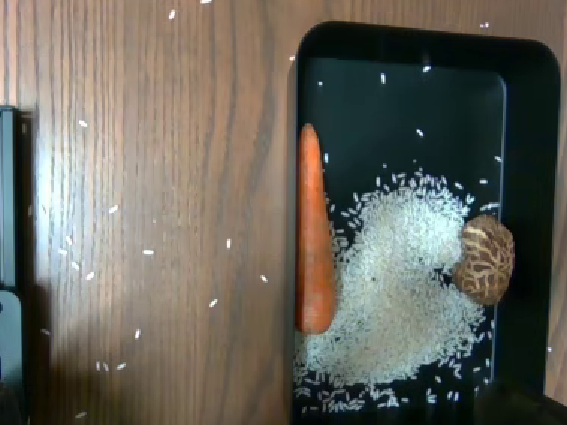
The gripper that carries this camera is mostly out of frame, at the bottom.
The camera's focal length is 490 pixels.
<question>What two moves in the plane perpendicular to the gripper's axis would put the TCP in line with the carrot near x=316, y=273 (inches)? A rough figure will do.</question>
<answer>Right 2 in, then down 3 in.</answer>
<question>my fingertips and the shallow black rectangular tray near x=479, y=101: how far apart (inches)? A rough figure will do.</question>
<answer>13 in.</answer>
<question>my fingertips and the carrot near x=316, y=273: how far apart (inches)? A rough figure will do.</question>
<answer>9 in.</answer>
